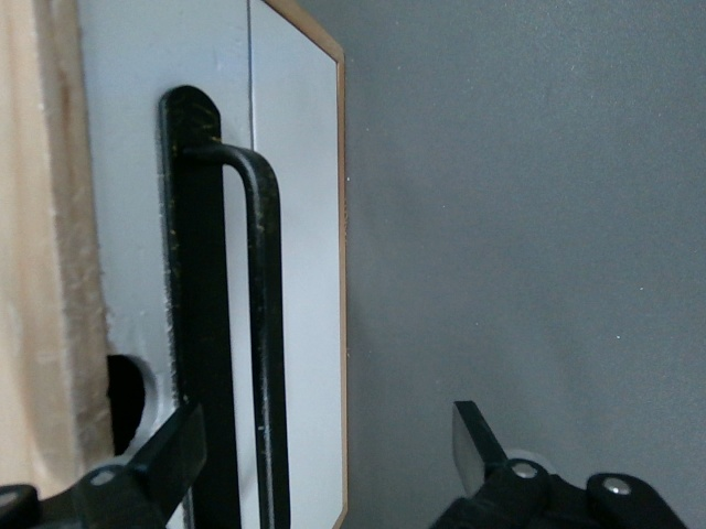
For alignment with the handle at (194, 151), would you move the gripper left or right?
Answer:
Left, as far as I can tell.
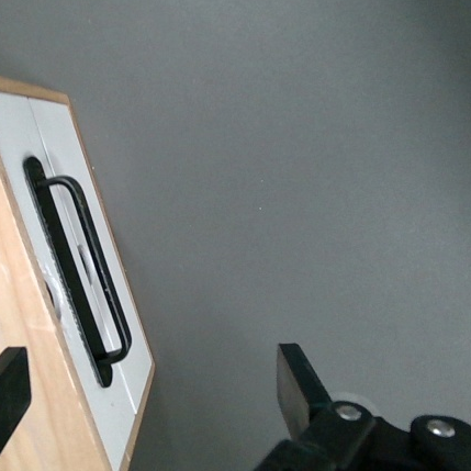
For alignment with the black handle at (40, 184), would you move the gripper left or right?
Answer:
Left, as far as I can tell.
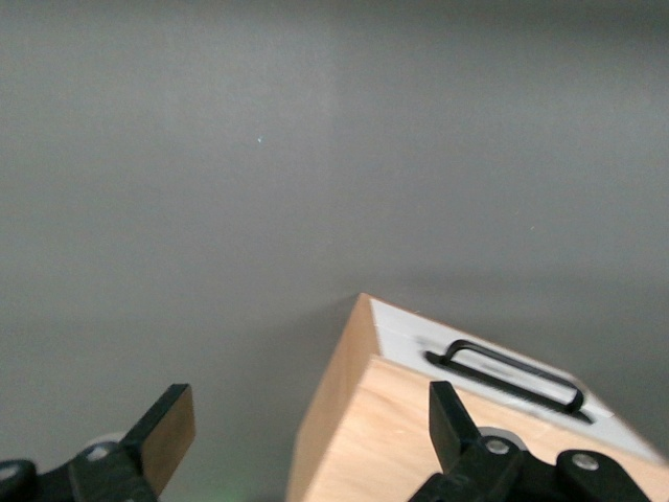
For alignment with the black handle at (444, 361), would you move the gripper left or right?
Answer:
Right, as far as I can tell.
